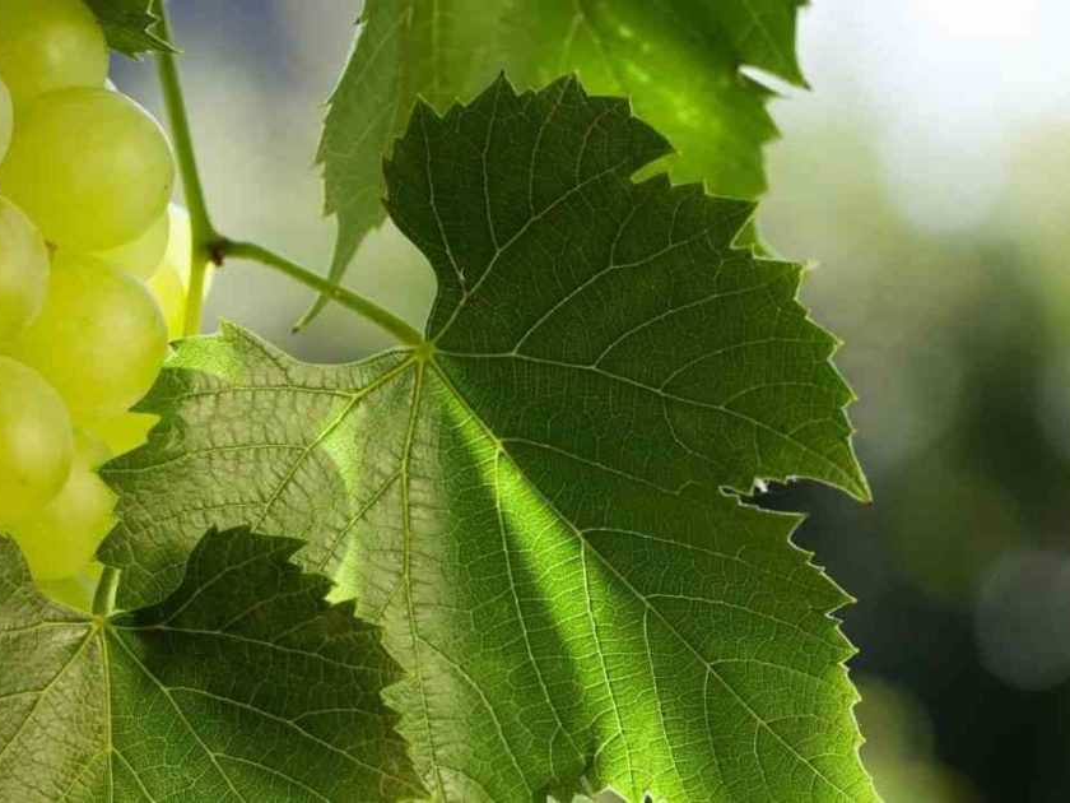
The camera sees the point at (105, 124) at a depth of 32.0 centimeters.
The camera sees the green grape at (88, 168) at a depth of 31.7 centimeters.
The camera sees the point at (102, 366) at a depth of 32.1 centimeters.
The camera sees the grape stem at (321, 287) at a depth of 34.7 centimeters.
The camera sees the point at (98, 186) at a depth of 31.9 centimeters.
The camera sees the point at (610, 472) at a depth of 35.0 centimeters.
